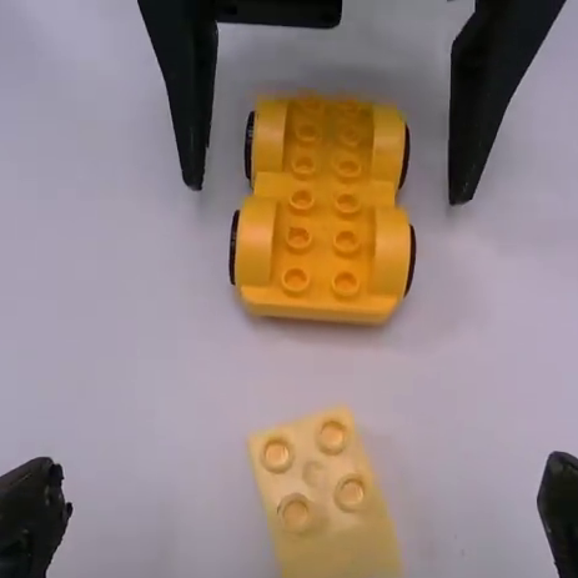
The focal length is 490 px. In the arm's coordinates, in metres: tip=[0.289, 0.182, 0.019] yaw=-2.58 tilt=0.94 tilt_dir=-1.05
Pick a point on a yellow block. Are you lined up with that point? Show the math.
Yellow block: pixel (331, 529)
Spot straight below the gripper: (294, 504)
Offset right in the picture ≈ 0.009 m
Offset up in the picture ≈ -0.006 m
Picture right, in the arm's axes = (cos(yaw), sin(yaw)) = (cos(-2.58), sin(-2.58)) = (-0.846, -0.533)
Picture up, in the arm's axes = (-sin(yaw), cos(yaw)) = (0.533, -0.846)
Move = offset right * picture right + offset up * picture up = 0.009 * (-0.846, -0.533) + (-0.006) * (0.533, -0.846) = (-0.011, 0.000) m
Target = tip + move = (0.289, 0.182) + (-0.011, 0.000) = (0.278, 0.182) m
Distance to move = sqrt((-0.011)^2 + 0.000^2) = 0.011 m
Lined up (within 0.02 m)? 0.011 < 0.02, so yes
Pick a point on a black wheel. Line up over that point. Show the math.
Black wheel: pixel (235, 224)
Spot straight below the gripper: (294, 504)
Offset right in the picture ≈ -0.020 m
Offset up in the picture ≈ 0.085 m
Picture right, in the arm's axes = (cos(yaw), sin(yaw)) = (cos(-2.58), sin(-2.58)) = (-0.846, -0.533)
Picture up, in the arm's axes = (-sin(yaw), cos(yaw)) = (0.533, -0.846)
Move = offset right * picture right + offset up * picture up = -0.020 * (-0.846, -0.533) + 0.085 * (0.533, -0.846) = (0.062, -0.061) m
Target = tip + move = (0.289, 0.182) + (0.062, -0.061) = (0.351, 0.121) m
Distance to move = sqrt(0.062^2 + (-0.061)^2) = 0.087 m
Lined up to begin with (within 0.02 m)? 0.087 >= 0.02, so no
